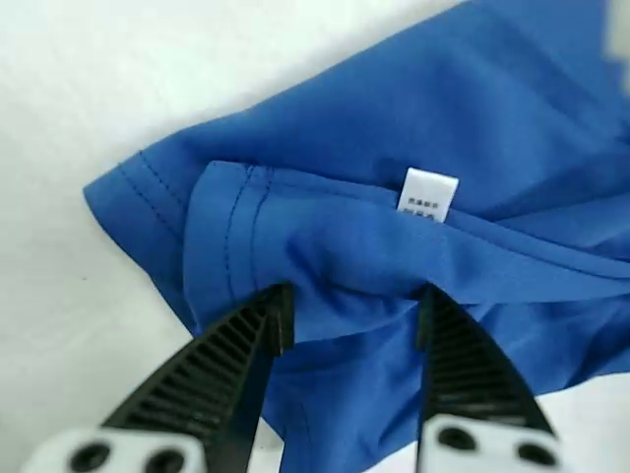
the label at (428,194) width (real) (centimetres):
1.5
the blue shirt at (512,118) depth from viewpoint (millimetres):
128
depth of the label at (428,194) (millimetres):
132
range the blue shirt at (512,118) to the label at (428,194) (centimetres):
3.2
